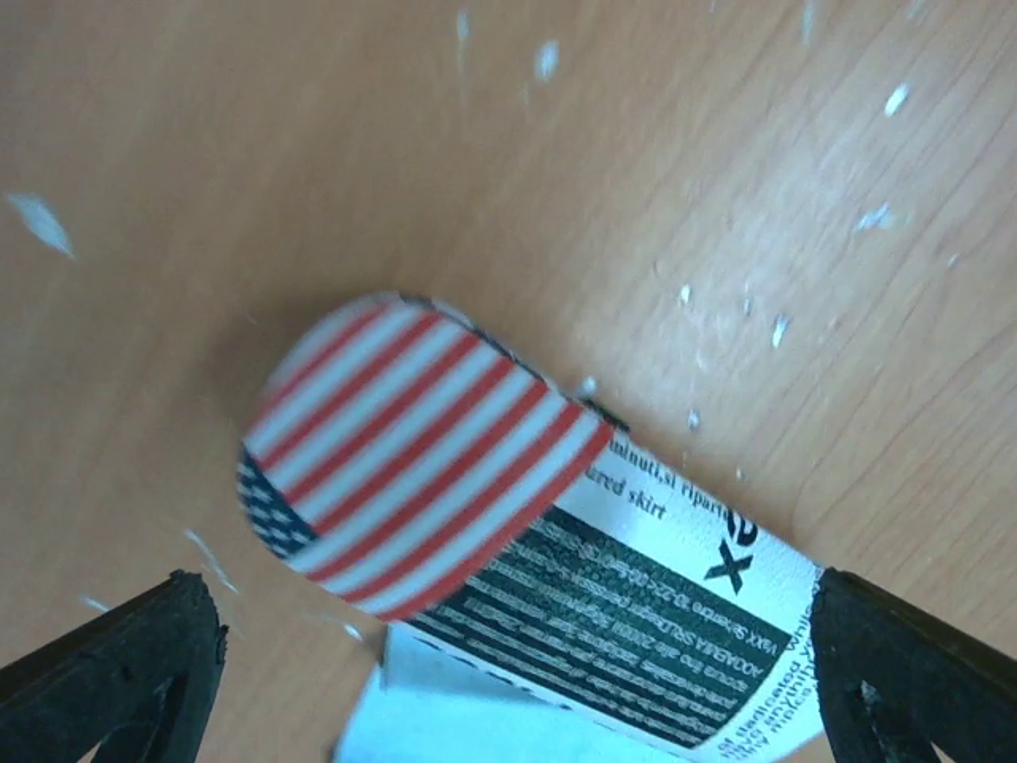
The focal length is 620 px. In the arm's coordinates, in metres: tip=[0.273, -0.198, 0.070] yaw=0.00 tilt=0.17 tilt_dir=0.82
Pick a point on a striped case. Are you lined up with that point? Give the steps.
Striped case: at (413, 461)
Going straight down, the gripper lands at: (496, 527)
Offset right in the picture ~ -0.015 m
Offset up in the picture ~ 0.014 m
Picture right, in the arm's axes = (cos(yaw), sin(yaw)) = (cos(0.00), sin(0.00)) = (1.000, 0.000)
Picture up, in the arm's axes = (-sin(yaw), cos(yaw)) = (0.000, 1.000)
Move = offset right * picture right + offset up * picture up = -0.015 * (1.000, 0.000) + 0.014 * (0.000, 1.000) = (-0.015, 0.014) m
New position = tip + move = (0.273, -0.198) + (-0.015, 0.014) = (0.258, -0.184) m
Length of the move = sqrt((-0.015)**2 + 0.014**2) = 0.021 m
Lined up (within 0.02 m)? 0.021 >= 0.02, so no
